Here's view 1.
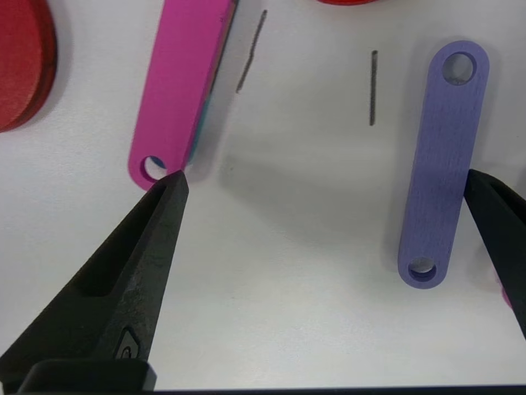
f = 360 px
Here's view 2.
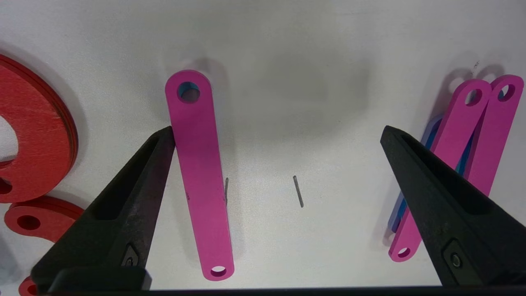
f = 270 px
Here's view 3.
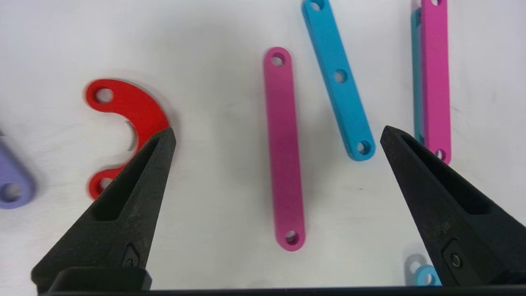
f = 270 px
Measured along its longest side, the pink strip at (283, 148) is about 5.1 in.
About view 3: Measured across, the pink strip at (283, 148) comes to 0.8 in.
